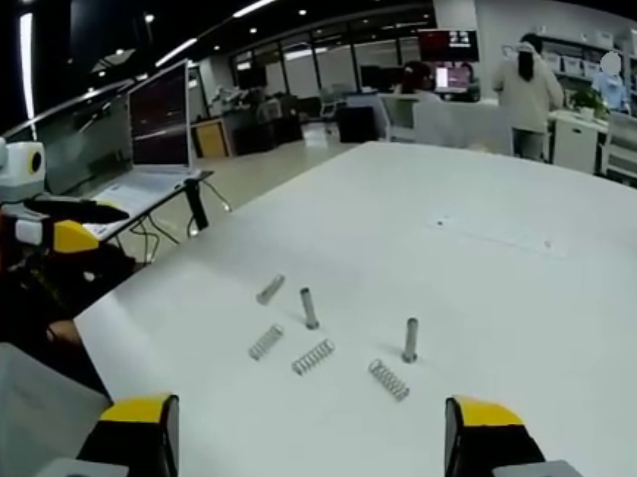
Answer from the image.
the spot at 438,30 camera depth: 2597 mm
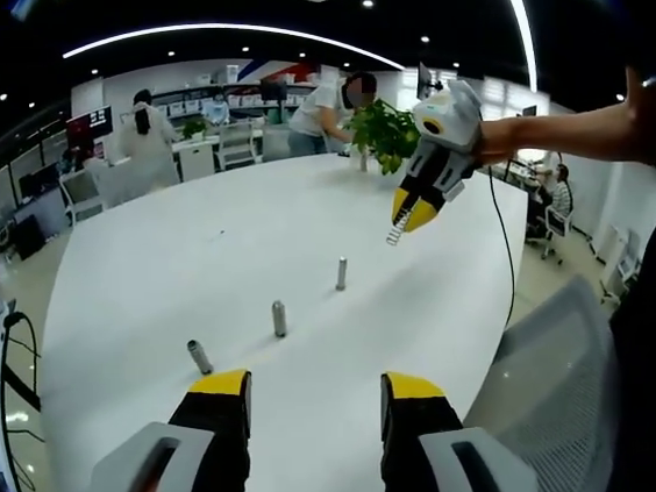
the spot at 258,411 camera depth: 214 mm
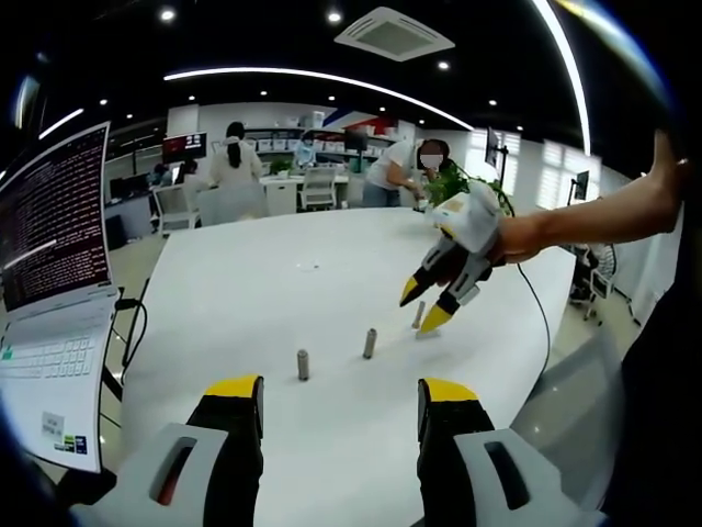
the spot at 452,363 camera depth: 353 mm
